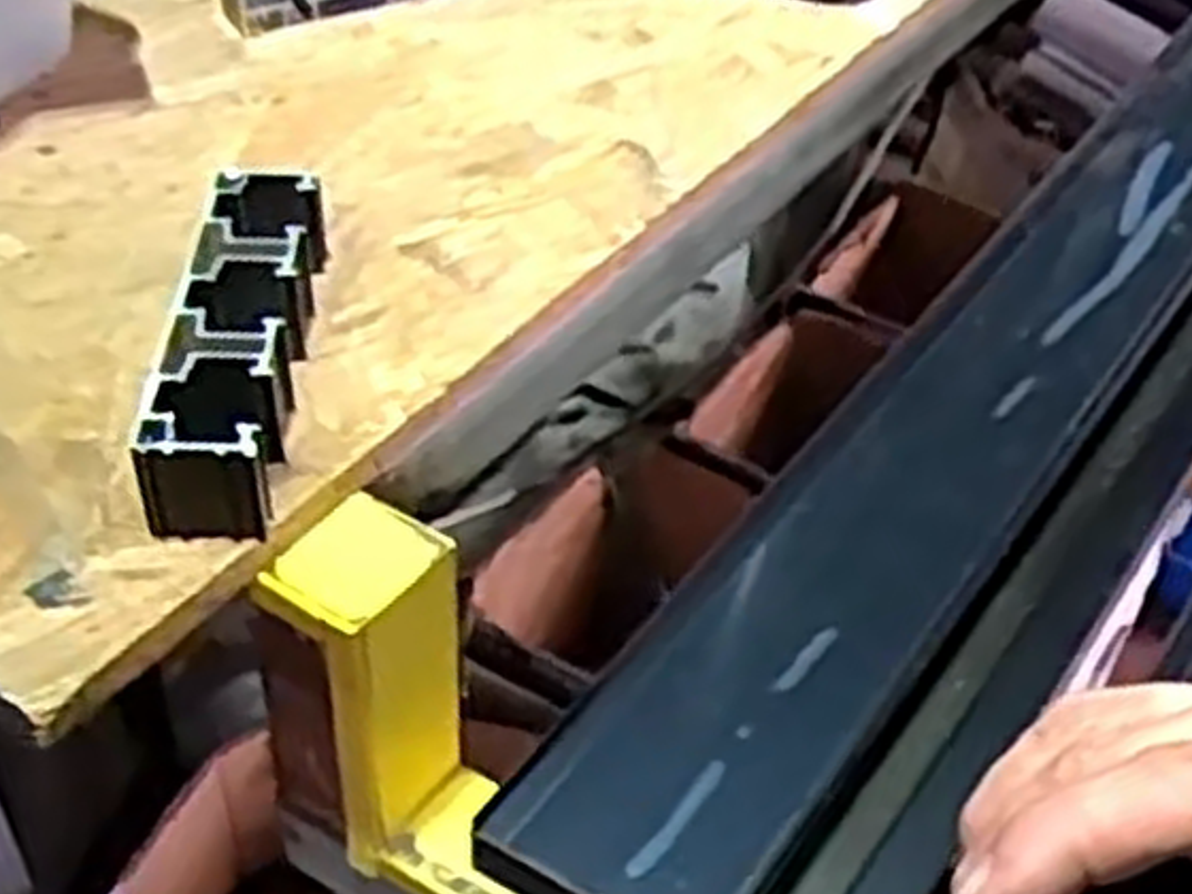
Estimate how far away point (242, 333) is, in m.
0.436
